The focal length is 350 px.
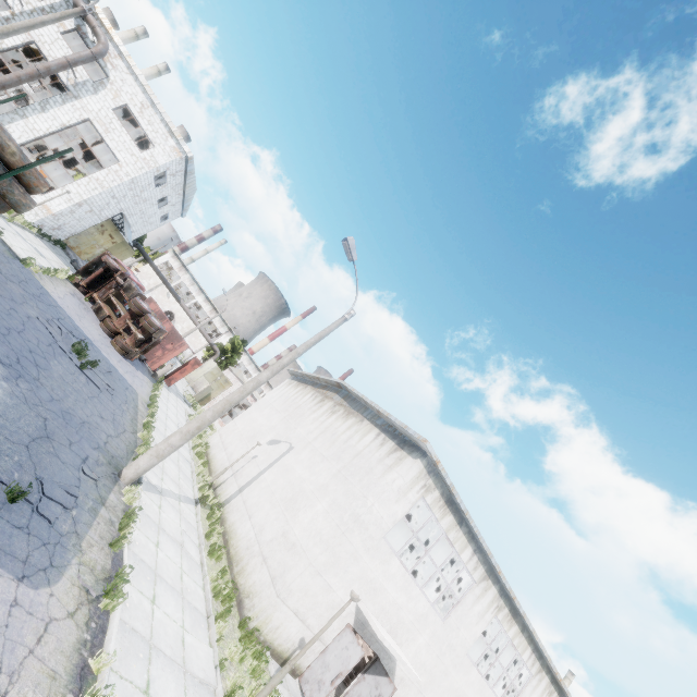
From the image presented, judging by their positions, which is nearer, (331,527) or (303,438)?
(331,527)

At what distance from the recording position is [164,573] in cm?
875

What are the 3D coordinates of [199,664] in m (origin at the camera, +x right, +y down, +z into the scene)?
(-3.17, 6.74, 7.43)

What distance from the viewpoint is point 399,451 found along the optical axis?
1362 cm

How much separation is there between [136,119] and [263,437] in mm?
22900

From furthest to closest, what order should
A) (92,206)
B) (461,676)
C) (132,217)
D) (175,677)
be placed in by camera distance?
(132,217), (92,206), (461,676), (175,677)

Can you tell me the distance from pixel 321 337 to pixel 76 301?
16.8m

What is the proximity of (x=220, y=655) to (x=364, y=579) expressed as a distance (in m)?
5.28

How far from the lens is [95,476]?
883cm

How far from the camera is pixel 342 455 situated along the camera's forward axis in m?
15.2

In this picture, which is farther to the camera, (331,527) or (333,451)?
(333,451)

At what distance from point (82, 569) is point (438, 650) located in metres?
14.3

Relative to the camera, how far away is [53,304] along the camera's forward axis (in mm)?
15781

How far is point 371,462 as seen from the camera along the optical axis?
1388 cm

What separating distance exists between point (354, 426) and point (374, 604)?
22.8ft

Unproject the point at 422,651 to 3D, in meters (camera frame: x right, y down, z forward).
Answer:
(2.92, 12.06, 13.86)

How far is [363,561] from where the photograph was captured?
12117 mm

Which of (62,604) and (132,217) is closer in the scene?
(62,604)

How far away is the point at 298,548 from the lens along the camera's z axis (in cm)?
1199

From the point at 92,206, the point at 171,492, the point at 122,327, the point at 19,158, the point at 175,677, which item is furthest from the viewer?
the point at 92,206

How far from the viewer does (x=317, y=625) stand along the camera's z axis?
11.6 m

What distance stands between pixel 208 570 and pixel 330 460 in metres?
6.01

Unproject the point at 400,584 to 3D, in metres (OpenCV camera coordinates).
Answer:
(1.93, 8.78, 12.98)
